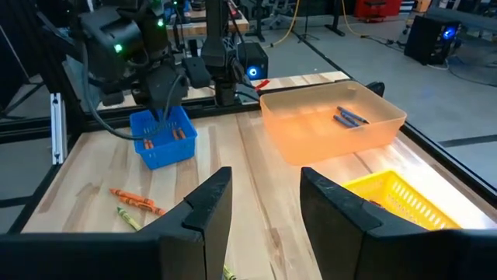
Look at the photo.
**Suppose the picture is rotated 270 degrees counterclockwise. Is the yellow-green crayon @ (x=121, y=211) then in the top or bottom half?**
top

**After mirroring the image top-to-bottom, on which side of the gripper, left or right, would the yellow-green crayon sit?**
left

